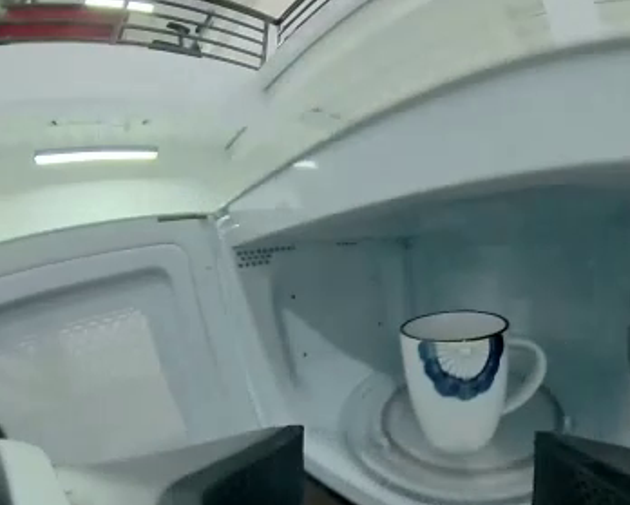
The estimated distance from the turntable at column 382, row 460 to the cup at column 460, row 379 is 9 cm.
Behind the cup at column 460, row 379, at a greater camera distance, sits the turntable at column 382, row 460, by 3 cm.
Measured from the camera, the surface at column 382, row 438 is 18 cm away.
The surface at column 314, row 397 has a depth from the camera of 25 cm.
From the camera, the surface at column 219, row 113 is more distant than the surface at column 424, row 55 by 60 cm.
